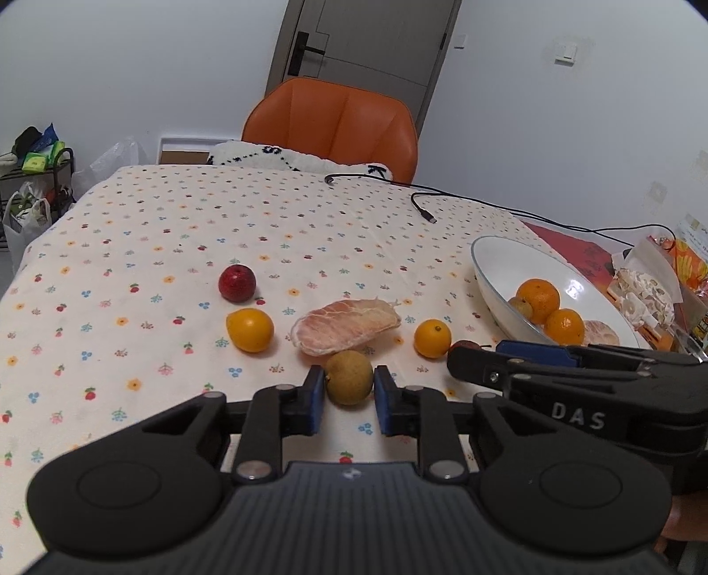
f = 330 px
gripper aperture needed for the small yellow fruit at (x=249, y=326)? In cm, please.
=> 2.5
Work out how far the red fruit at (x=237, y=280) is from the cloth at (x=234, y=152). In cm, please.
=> 68.3
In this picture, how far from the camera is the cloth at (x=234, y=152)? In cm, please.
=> 74.3
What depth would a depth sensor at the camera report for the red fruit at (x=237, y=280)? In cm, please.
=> 20.3
